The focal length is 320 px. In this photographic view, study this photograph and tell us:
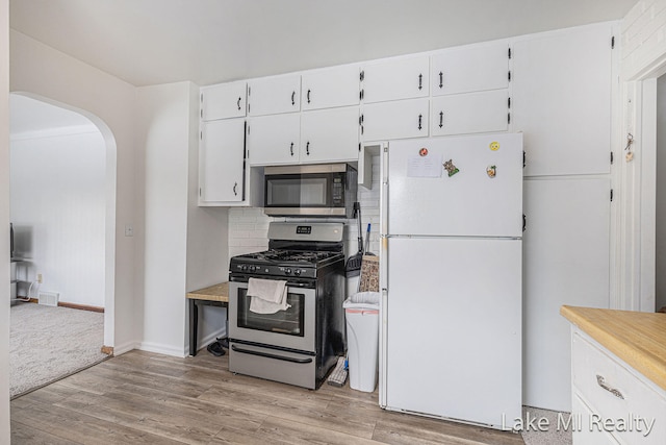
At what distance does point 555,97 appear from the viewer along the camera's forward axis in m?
2.12

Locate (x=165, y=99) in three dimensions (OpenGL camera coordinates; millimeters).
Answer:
(-1556, 1144, -3002)

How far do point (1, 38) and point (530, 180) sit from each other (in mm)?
2959

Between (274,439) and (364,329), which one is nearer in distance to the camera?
(274,439)

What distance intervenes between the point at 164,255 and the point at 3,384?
1.58 m

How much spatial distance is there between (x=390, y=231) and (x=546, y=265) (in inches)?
42.1

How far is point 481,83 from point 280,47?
1468mm

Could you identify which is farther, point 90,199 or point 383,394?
point 90,199

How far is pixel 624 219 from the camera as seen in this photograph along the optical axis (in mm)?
1925

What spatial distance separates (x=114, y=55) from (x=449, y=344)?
3196 millimetres

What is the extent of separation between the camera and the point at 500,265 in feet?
6.18

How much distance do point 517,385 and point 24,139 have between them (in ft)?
22.5

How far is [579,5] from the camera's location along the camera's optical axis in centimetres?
187

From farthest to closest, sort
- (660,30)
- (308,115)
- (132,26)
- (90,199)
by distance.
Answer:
(90,199) > (308,115) > (132,26) > (660,30)

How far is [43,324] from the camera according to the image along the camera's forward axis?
12.4 ft

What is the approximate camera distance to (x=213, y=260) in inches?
129

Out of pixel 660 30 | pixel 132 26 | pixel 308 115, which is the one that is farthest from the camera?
pixel 308 115

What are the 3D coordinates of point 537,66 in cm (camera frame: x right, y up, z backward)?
(137, 104, -216)

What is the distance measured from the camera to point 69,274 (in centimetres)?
456

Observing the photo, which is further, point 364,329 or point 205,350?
point 205,350

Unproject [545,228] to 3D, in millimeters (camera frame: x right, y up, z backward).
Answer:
(1411, -41, -2137)

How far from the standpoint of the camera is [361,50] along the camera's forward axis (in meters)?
2.40

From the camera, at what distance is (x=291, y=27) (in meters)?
2.13
